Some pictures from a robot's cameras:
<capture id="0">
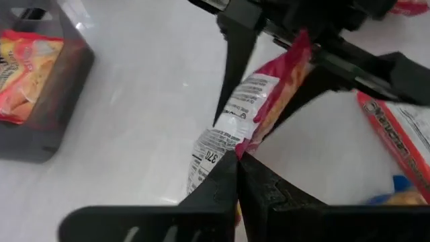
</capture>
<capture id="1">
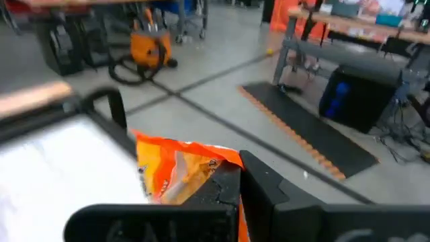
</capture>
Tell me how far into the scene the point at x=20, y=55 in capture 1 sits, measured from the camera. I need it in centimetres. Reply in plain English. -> Maybe 257.1 centimeters.
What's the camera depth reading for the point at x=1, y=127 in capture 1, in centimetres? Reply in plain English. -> Its depth is about 39.5 centimeters.
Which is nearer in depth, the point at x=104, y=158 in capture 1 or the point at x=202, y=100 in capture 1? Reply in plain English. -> That would be the point at x=104, y=158 in capture 1.
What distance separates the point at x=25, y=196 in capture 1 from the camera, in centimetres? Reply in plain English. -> Its depth is about 30.5 centimeters.
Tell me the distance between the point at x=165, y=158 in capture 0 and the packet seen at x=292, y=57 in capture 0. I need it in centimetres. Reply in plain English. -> 18.7 centimeters or so.
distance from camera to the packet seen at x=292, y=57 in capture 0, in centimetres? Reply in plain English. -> It's roughly 11.3 centimeters from the lens.
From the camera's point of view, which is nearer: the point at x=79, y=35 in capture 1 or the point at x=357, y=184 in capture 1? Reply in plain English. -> The point at x=357, y=184 in capture 1 sits closer.
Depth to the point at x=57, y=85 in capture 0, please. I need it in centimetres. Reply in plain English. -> About 26.1 centimeters.
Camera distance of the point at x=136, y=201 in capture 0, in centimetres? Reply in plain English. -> 23.9 centimeters.
